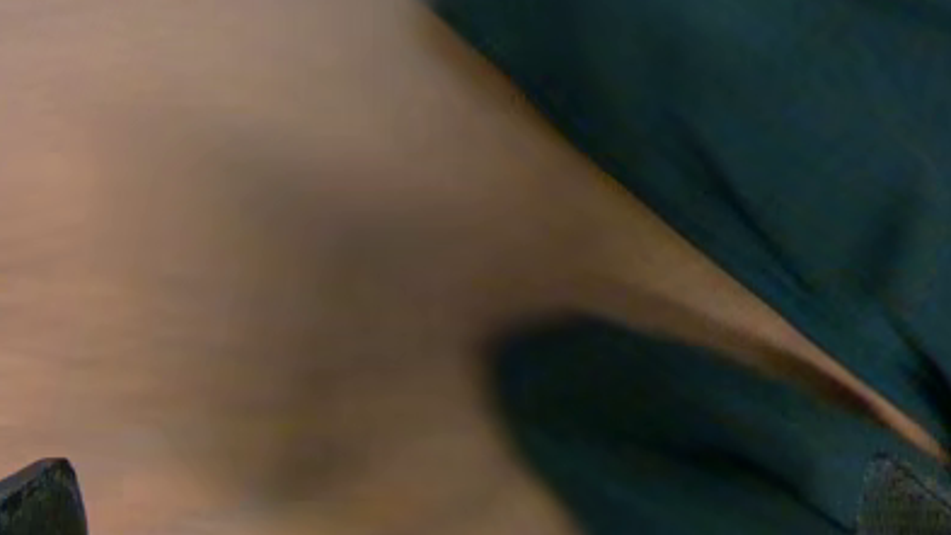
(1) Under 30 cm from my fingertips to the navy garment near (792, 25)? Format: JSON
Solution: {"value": true}
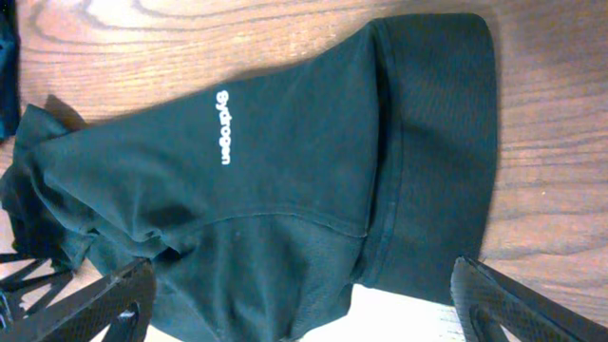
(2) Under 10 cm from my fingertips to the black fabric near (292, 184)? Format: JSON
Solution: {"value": false}
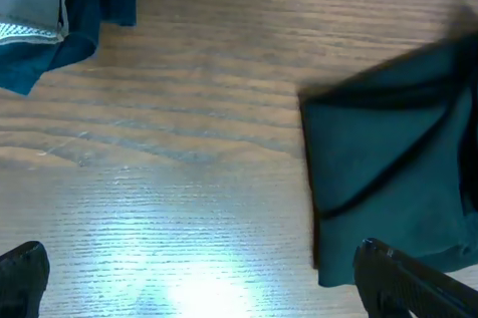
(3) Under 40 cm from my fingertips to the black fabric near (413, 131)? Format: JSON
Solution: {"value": true}
